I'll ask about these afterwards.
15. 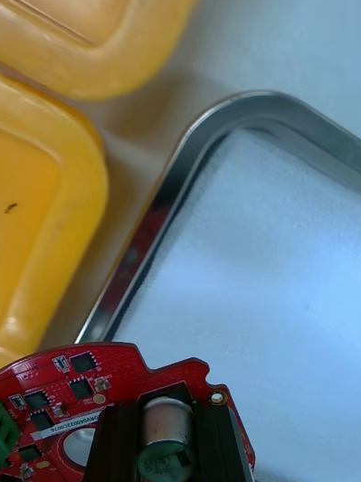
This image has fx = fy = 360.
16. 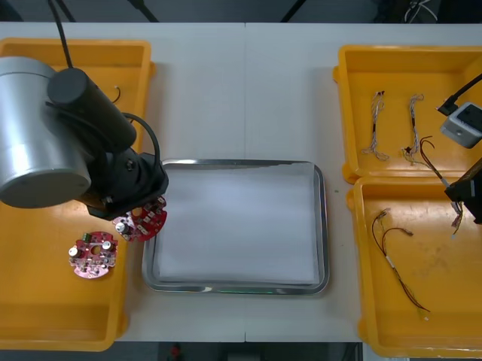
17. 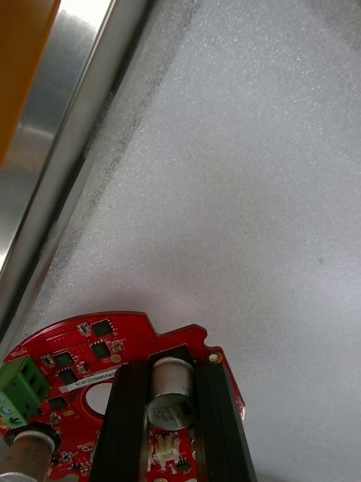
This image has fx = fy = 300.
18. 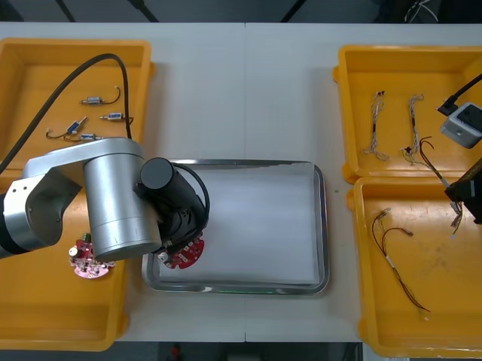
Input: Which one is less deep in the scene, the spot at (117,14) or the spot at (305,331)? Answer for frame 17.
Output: It looks like the spot at (117,14) is nearer.
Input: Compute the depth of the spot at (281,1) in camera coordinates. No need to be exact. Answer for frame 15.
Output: 16 cm.
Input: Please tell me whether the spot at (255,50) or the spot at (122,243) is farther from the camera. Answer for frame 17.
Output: I think the spot at (122,243).
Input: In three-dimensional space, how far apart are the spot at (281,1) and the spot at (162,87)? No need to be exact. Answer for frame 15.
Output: It comes to 7 cm.
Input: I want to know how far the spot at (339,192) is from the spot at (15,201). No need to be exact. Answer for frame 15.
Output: approx 17 cm
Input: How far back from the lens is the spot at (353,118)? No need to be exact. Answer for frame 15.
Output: It's about 19 cm away.
